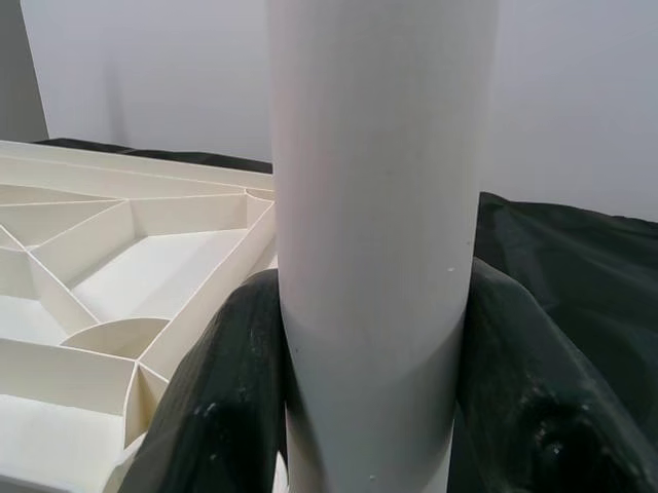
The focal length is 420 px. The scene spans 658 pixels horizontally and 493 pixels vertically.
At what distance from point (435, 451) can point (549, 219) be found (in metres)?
0.47

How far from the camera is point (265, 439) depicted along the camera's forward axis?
60 mm

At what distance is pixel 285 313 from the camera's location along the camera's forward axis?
74 millimetres

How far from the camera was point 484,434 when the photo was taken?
6.6 cm

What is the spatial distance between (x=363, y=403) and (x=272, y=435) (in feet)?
0.05

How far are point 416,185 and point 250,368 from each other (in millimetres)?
36

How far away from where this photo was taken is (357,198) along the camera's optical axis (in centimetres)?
6.0

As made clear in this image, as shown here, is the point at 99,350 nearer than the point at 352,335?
No

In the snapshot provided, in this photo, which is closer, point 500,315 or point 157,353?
point 500,315

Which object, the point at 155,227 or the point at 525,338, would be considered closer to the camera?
the point at 525,338

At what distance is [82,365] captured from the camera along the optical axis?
15.9 cm

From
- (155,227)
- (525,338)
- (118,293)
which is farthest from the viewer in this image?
(155,227)

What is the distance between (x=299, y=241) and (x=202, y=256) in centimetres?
27.3

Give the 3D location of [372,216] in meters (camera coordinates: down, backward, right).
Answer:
(-0.004, -0.061, 0.006)

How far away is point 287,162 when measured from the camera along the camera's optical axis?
65mm

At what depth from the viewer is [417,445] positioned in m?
0.07

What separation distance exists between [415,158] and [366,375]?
0.04 m

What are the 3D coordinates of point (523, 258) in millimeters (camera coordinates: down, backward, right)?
(15, -376, 174)

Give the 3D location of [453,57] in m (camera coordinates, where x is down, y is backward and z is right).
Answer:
(-0.026, -0.058, 0.017)

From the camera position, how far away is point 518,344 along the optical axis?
61 millimetres

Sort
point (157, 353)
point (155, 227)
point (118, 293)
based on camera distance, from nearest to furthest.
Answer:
1. point (157, 353)
2. point (118, 293)
3. point (155, 227)

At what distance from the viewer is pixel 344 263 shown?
0.206 feet
